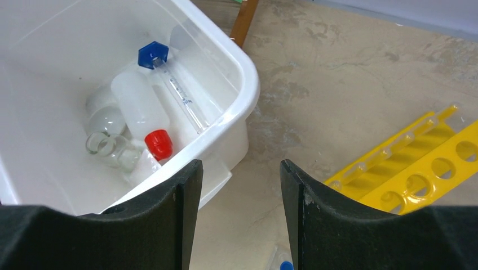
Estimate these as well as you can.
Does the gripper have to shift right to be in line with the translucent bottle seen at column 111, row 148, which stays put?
no
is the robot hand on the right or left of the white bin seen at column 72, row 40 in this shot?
right
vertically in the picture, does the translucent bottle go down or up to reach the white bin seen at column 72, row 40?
up
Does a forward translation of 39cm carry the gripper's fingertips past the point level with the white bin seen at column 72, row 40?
yes
